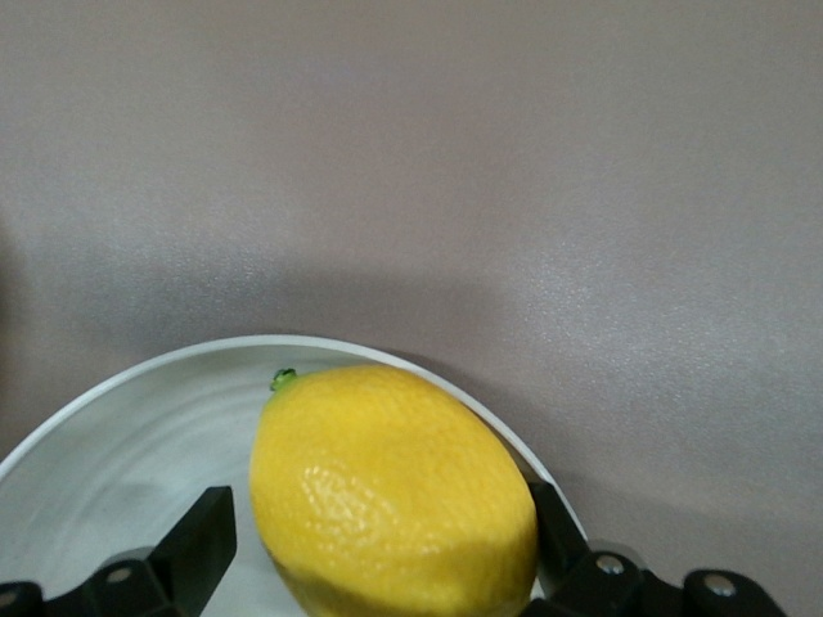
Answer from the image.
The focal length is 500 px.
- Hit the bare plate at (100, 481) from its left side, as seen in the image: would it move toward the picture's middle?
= yes
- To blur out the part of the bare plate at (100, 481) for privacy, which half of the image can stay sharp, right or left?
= right
